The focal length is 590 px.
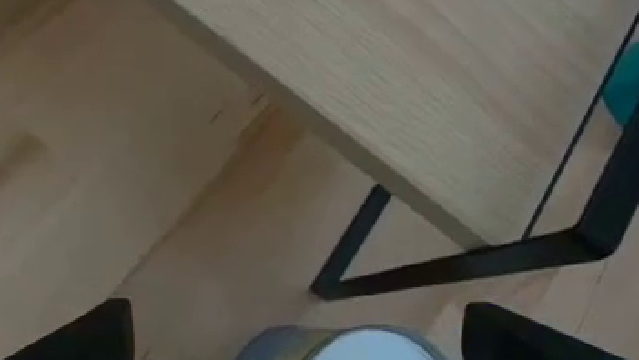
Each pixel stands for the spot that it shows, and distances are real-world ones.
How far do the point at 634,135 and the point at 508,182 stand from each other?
0.04 metres

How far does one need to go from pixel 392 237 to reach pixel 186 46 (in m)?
0.15

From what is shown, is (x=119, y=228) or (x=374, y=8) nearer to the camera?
(x=374, y=8)

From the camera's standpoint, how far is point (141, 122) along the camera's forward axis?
0.29 meters

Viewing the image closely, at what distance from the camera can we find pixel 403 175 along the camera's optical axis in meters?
0.17

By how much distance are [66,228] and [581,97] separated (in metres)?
0.22

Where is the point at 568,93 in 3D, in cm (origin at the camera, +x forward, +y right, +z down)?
(19.6, 7.7, -2.6)

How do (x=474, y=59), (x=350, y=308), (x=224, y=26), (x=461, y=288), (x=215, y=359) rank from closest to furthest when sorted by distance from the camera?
(x=224, y=26) < (x=474, y=59) < (x=215, y=359) < (x=350, y=308) < (x=461, y=288)

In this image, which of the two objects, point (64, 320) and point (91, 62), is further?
point (91, 62)

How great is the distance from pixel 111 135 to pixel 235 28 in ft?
0.49

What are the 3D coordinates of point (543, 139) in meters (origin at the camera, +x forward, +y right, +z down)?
(0.188, 0.067, -0.012)

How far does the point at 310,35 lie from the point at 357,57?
0.048ft

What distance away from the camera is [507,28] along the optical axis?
193mm

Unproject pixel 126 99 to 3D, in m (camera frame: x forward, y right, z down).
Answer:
(0.291, -0.097, -0.041)

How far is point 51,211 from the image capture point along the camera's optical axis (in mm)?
264

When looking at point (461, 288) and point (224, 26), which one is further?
point (461, 288)

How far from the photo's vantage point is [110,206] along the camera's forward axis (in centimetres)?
27.4

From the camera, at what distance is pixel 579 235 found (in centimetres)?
13.7

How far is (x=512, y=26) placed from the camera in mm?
194

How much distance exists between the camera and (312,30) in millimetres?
167

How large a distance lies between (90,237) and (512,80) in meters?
0.19

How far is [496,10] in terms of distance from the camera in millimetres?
193

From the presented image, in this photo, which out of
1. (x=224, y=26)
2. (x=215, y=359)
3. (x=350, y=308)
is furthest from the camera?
(x=350, y=308)
